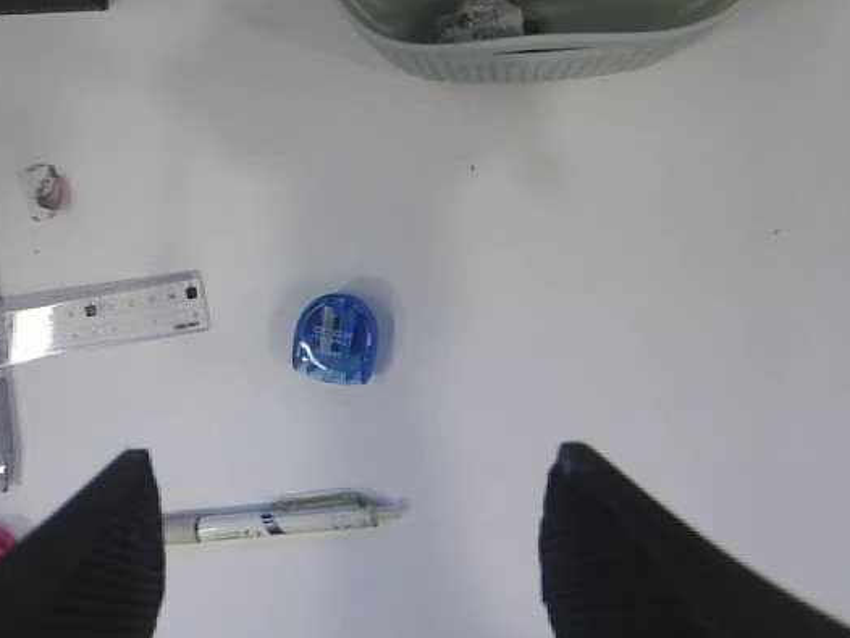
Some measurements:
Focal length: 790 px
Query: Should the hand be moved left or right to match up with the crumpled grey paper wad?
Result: right
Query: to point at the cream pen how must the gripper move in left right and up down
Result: left by 26 millimetres, then down by 167 millimetres
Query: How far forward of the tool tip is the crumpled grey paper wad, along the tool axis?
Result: 259 millimetres
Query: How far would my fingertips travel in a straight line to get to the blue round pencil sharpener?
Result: 229 millimetres
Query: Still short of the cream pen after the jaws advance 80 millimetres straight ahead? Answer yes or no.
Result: yes
